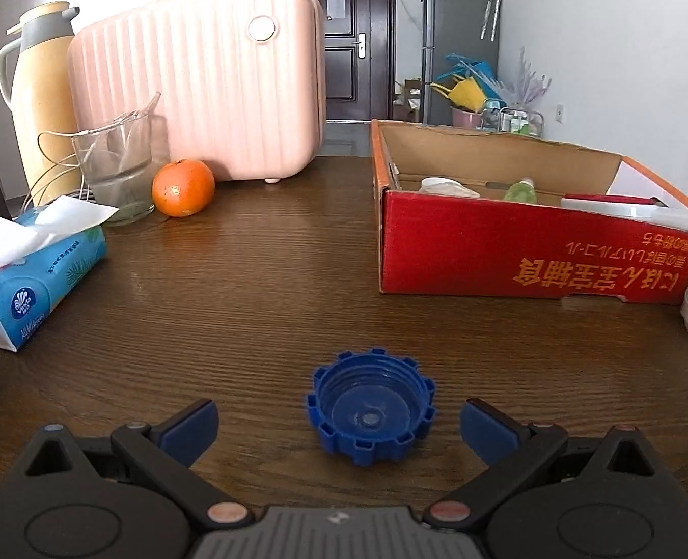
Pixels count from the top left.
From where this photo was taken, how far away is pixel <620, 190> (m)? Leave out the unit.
0.380
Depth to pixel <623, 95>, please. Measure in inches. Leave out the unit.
37.2
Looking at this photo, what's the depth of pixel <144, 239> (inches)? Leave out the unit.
12.7
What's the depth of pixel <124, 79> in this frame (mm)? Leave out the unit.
332
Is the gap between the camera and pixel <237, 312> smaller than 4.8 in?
no
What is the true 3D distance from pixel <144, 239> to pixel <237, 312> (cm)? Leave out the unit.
16.1
